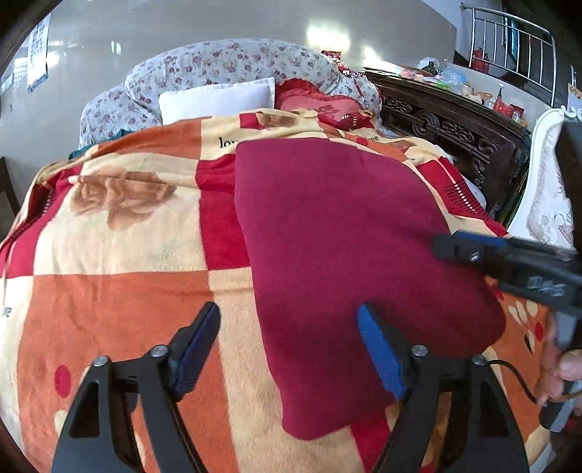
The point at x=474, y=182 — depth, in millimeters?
702 millimeters
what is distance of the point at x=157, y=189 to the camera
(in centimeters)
25.6 centimeters
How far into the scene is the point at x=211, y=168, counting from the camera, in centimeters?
34.5 centimeters
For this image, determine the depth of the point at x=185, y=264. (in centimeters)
18.5 centimeters
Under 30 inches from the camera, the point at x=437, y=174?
yes
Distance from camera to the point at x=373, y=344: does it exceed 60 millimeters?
yes
